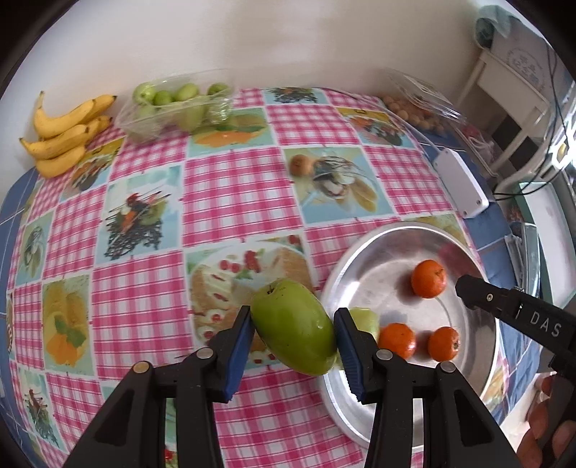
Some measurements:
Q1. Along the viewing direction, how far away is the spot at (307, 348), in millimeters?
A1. Approx. 92 millimeters.

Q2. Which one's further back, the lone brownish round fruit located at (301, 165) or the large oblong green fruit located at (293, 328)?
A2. The lone brownish round fruit.

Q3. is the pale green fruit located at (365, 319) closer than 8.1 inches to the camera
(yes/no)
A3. Yes.

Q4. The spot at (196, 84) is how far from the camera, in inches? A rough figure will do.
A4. Approx. 11 inches.

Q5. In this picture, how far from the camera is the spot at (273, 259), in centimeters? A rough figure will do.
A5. Approx. 21 centimeters.

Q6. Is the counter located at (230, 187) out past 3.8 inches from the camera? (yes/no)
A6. Yes.

